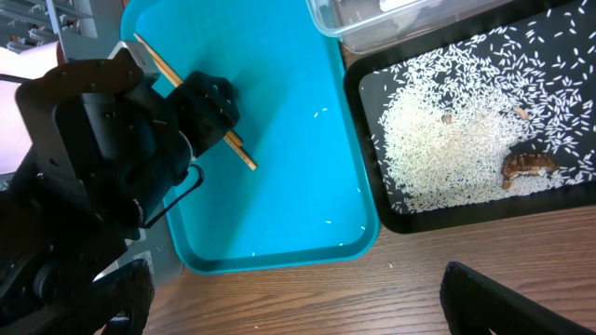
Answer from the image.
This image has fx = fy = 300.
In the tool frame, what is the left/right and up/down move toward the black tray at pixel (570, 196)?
Right by 25.5cm, down by 7.0cm
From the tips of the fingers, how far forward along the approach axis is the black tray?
Roughly 17.2cm
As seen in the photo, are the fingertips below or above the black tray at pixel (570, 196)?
Below
